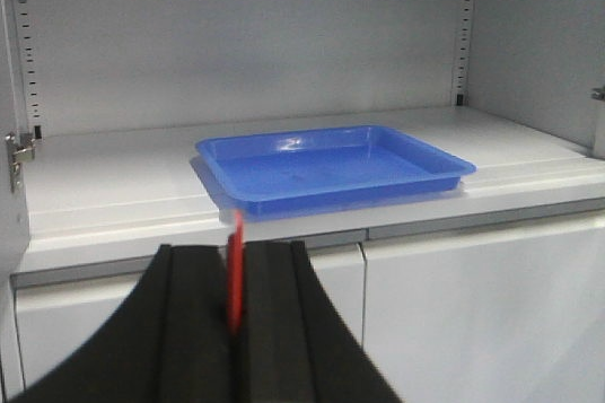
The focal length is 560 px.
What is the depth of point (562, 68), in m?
0.93
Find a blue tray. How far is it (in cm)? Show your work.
Location: (305, 172)
Opposite edges: (217, 180), (461, 159)
Apparent size = sqrt((461 - 217)**2 + (180 - 159)**2) = 245 px
Actual size ~ 33.4 cm
Depth = focal length * actual size / apparent size = 560 * 33.4 / 245 = 76.3 cm
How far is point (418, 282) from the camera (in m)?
0.72
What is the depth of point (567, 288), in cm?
78.8
